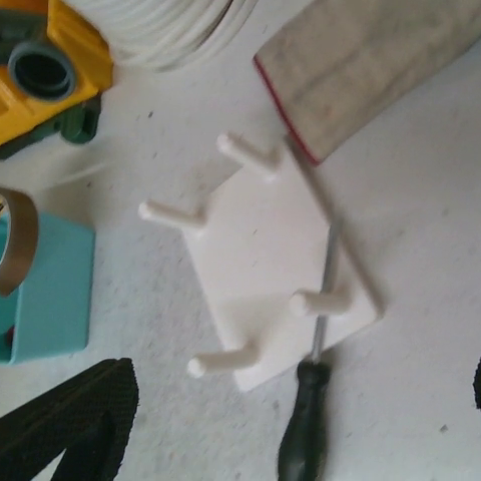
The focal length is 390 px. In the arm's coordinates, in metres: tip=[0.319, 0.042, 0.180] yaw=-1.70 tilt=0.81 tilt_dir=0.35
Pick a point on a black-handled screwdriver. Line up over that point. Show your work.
Black-handled screwdriver: at (305, 426)
Spot straight below the gripper: (420, 347)
Gap right in the image ≈ -0.072 m
Gap up in the image ≈ -0.050 m
Image right, in the arm's axes = (cos(yaw), sin(yaw)) = (cos(-1.70), sin(-1.70)) = (-0.129, -0.992)
Image up, in the arm's axes = (-sin(yaw), cos(yaw)) = (0.992, -0.129)
Move = gap right × image right + gap up × image up = -0.072 × (-0.129, -0.992) + (-0.050) × (0.992, -0.129) = (-0.040, 0.078) m
Goal = tip + move = (0.319, 0.042) + (-0.040, 0.078) = (0.279, 0.120) m
Distance to move = √((-0.040)² + 0.078²) = 0.088 m
Lined up before the move (within 0.02 m)? 0.088 ≥ 0.02, so no
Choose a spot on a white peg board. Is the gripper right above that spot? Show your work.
White peg board: at (268, 261)
Spot straight below the gripper: (420, 347)
Gap right in the image ≈ -0.104 m
Gap up in the image ≈ 0.062 m
Image right, in the arm's axes = (cos(yaw), sin(yaw)) = (cos(-1.70), sin(-1.70)) = (-0.129, -0.992)
Image up, in the arm's axes = (-sin(yaw), cos(yaw)) = (0.992, -0.129)
Move = gap right × image right + gap up × image up = -0.104 × (-0.129, -0.992) + 0.062 × (0.992, -0.129) = (0.075, 0.095) m
Goal = tip + move = (0.319, 0.042) + (0.075, 0.095) = (0.394, 0.137) m
Distance to move = √(0.075² + 0.095²) = 0.121 m
Lined up (within 0.02 m)? 0.121 ≥ 0.02, so no
